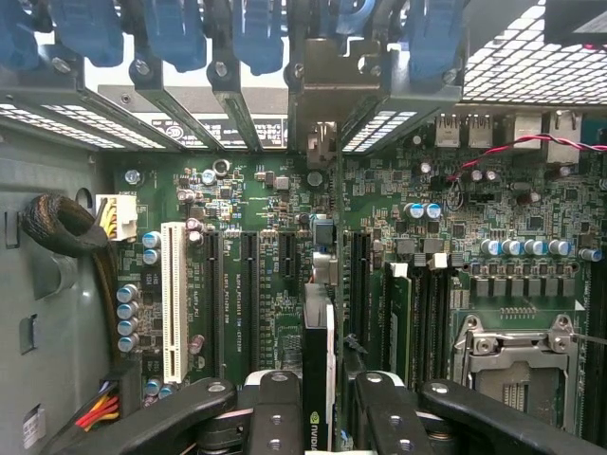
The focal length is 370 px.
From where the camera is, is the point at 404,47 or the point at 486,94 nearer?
the point at 404,47

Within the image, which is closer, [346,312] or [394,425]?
[394,425]

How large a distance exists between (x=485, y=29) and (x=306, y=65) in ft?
0.147

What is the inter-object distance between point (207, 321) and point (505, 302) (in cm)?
17.3

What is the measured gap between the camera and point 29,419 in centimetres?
14.9

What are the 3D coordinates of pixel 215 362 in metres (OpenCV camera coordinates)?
(-0.049, 0.073, 0.209)

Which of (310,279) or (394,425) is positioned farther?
(310,279)

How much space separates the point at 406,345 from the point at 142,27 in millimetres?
172

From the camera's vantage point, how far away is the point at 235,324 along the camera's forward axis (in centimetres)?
21.1

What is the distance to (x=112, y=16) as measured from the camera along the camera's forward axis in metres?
0.086

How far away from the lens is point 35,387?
0.152 meters

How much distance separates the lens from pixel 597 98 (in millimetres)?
166

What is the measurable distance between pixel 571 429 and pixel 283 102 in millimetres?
259

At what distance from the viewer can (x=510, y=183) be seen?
21.2cm

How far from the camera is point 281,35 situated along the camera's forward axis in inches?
3.45

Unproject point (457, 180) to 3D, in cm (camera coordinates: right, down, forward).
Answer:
(8.1, -2.7, 19.4)

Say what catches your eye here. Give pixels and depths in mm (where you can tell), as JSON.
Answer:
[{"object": "gpu", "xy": [319, 333]}, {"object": "motherboard", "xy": [256, 190], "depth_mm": 208}]

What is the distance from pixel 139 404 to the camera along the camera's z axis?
7.90 inches
